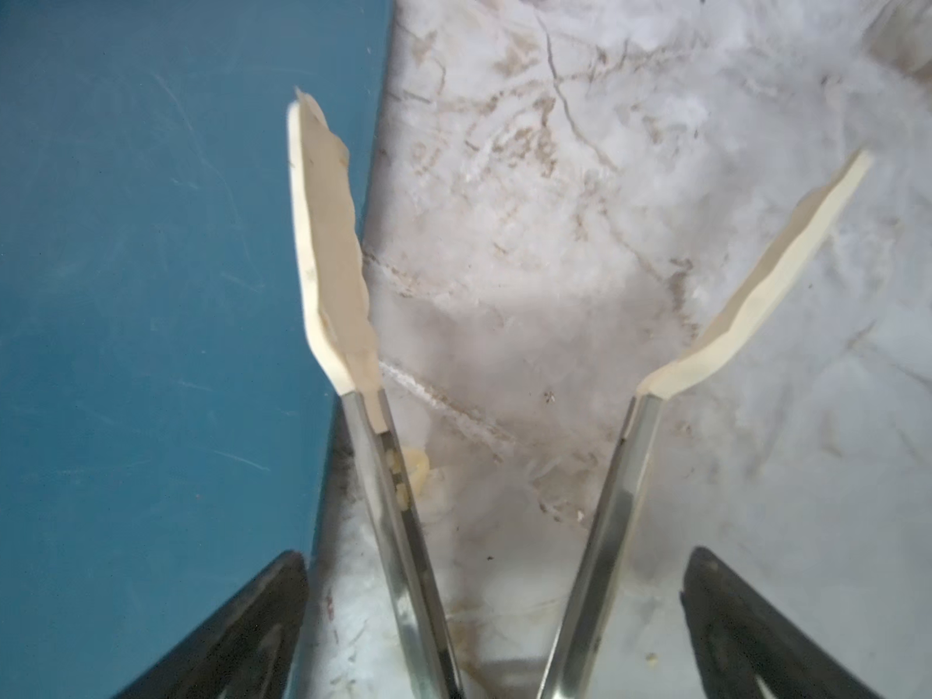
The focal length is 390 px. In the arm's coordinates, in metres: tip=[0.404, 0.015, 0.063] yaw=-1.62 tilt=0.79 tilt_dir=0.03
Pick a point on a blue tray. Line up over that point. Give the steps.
Blue tray: at (141, 396)
Where the gripper would land: (502, 542)
Offset right in the picture ≈ -0.143 m
Offset up in the picture ≈ 0.050 m
Picture right, in the arm's axes = (cos(yaw), sin(yaw)) = (cos(-1.62), sin(-1.62)) = (-0.049, -0.999)
Picture up, in the arm's axes = (-sin(yaw), cos(yaw)) = (0.999, -0.049)
Move = offset right · picture right + offset up · picture up = -0.143 · (-0.049, -0.999) + 0.050 · (0.999, -0.049) = (0.057, 0.140) m
Goal = tip + move = (0.404, 0.015) + (0.057, 0.140) = (0.461, 0.155) m
Length of the move = √(0.057² + 0.140²) = 0.151 m
Lined up already (within 0.02 m)? 0.151 ≥ 0.02, so no
